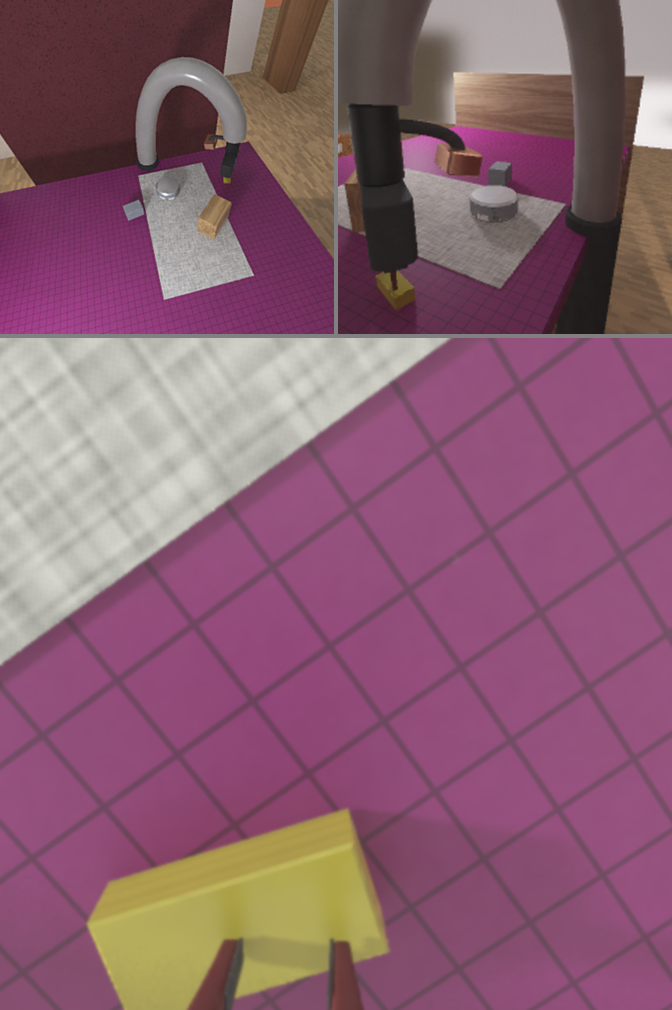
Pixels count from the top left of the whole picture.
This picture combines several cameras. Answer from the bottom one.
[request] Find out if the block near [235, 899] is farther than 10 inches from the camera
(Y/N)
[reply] N.
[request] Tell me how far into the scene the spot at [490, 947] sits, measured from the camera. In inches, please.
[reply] Approx. 6.1 inches.
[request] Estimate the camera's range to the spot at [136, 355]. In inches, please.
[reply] Approx. 5.0 inches.
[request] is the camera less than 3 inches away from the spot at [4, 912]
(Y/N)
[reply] N.
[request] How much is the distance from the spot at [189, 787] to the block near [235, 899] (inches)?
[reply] Approx. 1.0 inches.
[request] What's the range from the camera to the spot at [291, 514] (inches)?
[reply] Approx. 5.3 inches.
